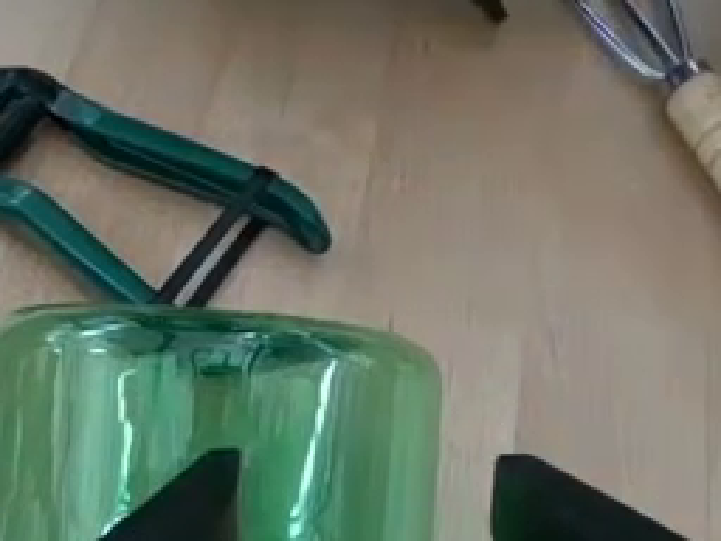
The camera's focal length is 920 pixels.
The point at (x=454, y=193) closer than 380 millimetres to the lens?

Yes

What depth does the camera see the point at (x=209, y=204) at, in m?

0.250 metres

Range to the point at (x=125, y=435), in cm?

13.1 centimetres

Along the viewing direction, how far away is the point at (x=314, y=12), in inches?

11.1 inches

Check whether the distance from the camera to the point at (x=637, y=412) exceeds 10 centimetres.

Yes

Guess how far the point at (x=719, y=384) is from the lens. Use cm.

23.1 centimetres

